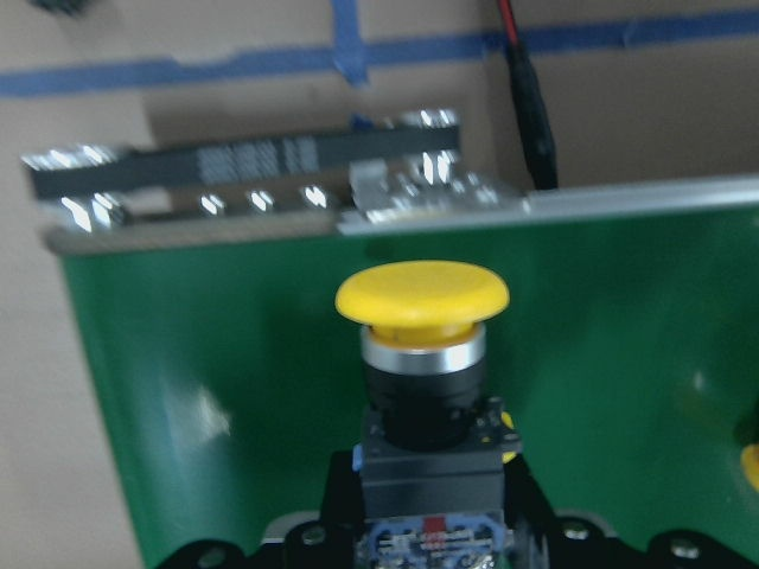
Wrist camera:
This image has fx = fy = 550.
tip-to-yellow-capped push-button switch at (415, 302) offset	Left: 0.00 metres / up: 0.06 metres / back: 0.03 metres.
